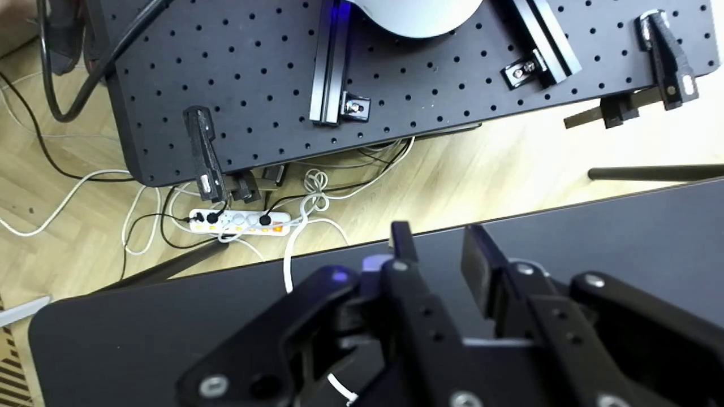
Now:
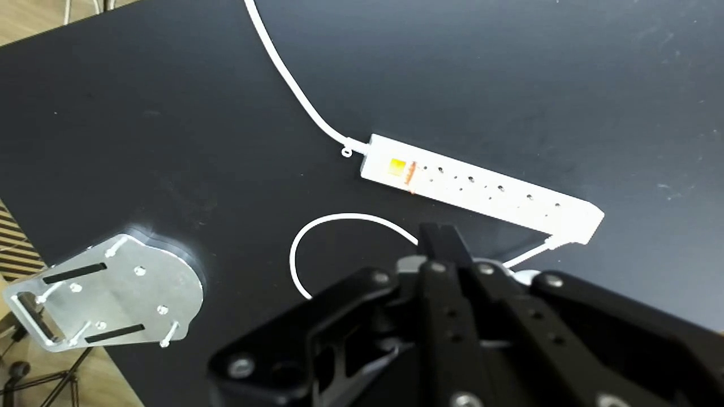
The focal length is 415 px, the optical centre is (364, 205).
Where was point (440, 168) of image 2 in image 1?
out of view
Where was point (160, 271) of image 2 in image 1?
out of view
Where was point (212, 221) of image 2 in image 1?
out of view
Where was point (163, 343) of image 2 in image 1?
out of view
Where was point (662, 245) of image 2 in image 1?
out of view
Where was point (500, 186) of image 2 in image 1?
out of view
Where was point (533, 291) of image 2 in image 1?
on the gripper
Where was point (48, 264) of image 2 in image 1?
out of view
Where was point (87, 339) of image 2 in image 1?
out of view
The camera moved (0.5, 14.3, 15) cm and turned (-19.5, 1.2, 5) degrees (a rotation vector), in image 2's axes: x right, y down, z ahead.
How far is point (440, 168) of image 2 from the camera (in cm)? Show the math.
Same point in image 1: out of view, so can't triangulate
Depth by eye ~ 52.9 cm
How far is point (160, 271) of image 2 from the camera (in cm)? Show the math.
Same point in image 1: out of view, so can't triangulate
Depth by eye ~ 58.8 cm
